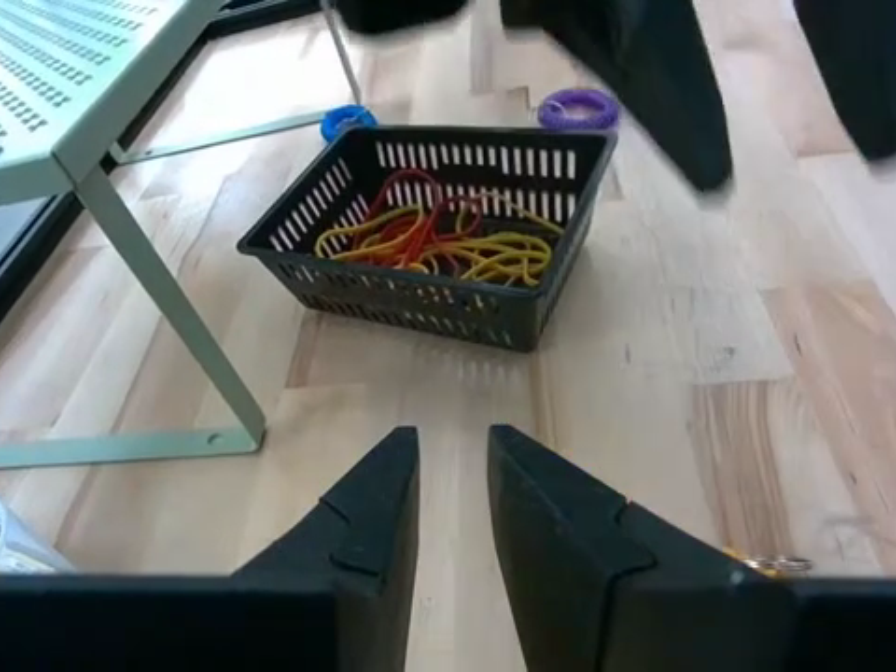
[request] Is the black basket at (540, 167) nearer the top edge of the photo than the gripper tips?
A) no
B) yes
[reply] B
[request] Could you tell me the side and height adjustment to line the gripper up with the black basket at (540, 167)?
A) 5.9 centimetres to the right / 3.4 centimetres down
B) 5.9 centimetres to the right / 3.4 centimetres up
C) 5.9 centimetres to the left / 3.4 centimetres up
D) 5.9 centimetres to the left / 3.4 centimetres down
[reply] B
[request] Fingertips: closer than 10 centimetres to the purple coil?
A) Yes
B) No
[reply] B
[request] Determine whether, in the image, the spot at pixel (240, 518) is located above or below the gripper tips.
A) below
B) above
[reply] A
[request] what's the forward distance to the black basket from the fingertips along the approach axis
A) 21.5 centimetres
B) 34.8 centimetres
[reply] A
